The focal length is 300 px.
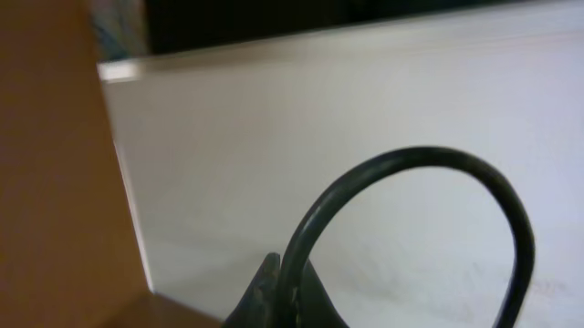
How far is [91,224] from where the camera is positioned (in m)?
0.440

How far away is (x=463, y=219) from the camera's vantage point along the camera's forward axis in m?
0.263

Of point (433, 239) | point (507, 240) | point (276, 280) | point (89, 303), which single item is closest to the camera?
point (276, 280)

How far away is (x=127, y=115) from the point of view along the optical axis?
1.467 feet

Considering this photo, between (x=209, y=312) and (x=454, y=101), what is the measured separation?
17.55 inches

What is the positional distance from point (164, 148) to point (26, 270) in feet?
0.754

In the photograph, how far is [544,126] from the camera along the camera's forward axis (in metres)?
0.221

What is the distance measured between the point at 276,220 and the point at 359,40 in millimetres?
219

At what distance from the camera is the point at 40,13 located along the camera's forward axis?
1.249ft

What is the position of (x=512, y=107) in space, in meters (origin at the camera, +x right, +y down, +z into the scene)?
(0.171, -0.044, 0.228)

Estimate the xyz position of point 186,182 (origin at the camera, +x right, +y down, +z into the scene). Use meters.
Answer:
(-0.151, 0.026, 0.421)

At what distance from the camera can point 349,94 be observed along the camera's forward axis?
0.286 metres

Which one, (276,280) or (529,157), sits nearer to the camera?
(276,280)

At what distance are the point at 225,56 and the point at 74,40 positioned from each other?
24.5cm

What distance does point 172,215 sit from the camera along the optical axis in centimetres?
45.2

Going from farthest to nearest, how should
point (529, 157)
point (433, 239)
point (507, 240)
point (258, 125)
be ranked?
1. point (258, 125)
2. point (433, 239)
3. point (507, 240)
4. point (529, 157)

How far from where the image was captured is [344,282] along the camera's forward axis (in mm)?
336

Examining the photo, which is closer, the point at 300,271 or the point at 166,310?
the point at 300,271

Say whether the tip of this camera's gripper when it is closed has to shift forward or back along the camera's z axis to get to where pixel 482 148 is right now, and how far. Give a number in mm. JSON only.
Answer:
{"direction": "forward", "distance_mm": 148}

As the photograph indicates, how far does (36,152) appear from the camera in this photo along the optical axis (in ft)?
1.249

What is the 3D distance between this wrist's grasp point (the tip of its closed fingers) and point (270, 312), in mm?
35

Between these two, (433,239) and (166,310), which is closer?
(433,239)

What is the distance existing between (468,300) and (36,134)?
53.5 centimetres

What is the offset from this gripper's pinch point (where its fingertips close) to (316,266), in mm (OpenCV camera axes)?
(28, 87, 254)

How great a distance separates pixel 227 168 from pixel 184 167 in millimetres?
77

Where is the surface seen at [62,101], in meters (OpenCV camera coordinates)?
(-0.316, -0.087, 0.402)

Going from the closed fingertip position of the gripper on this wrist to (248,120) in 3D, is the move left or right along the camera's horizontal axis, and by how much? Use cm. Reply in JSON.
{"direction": "left", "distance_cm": 5.1}
